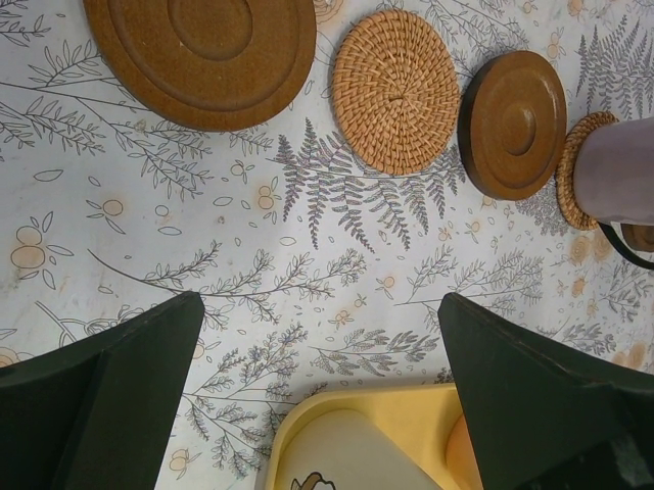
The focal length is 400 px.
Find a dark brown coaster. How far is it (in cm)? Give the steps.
Position in the image: (512, 121)
Opposite edges: (511, 53), (511, 199)
Size in pixels = 199 − 53 = 146 px
Real size ≈ 10.5 cm
Depth = focal length × real size / size in pixels = 400 × 10.5 / 146 = 28.8 cm
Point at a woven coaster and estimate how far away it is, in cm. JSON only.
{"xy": [577, 218], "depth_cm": 36.1}
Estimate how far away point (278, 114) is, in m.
0.223
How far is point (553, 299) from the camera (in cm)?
37.4
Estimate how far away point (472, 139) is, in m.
0.277
